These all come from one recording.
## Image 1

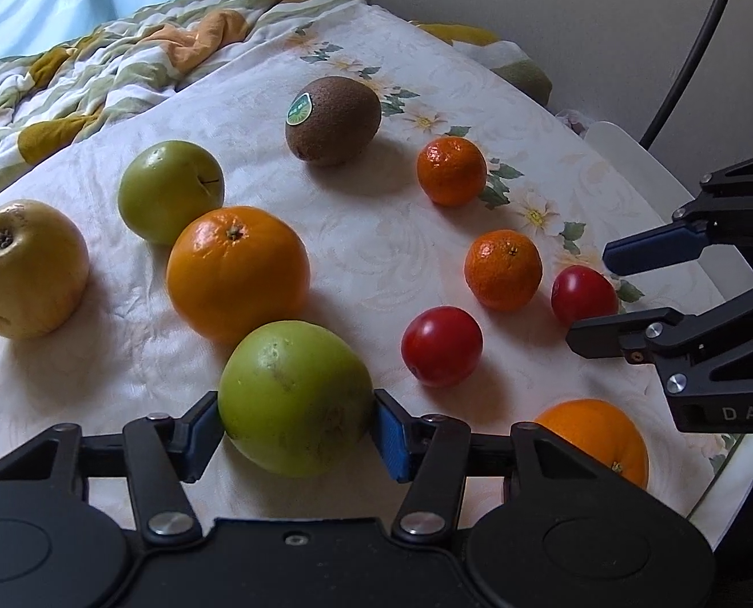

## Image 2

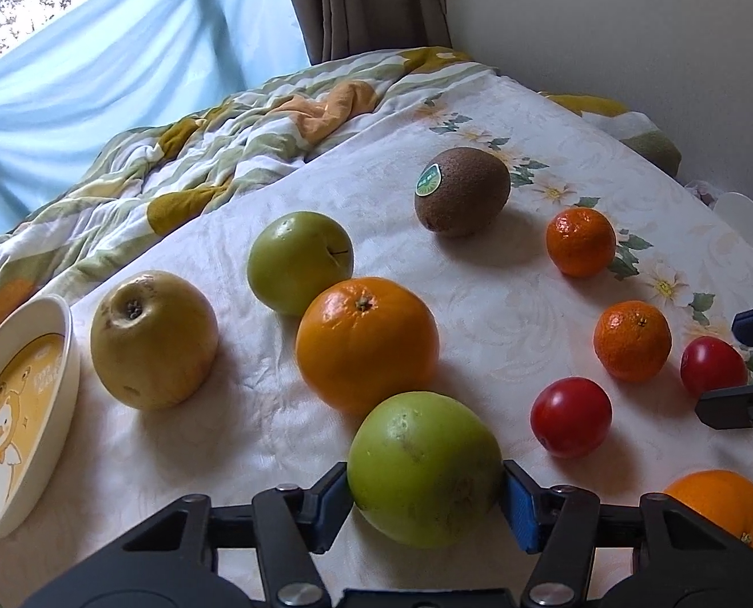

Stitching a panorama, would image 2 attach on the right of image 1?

No

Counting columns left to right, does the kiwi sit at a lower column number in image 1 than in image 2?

Yes

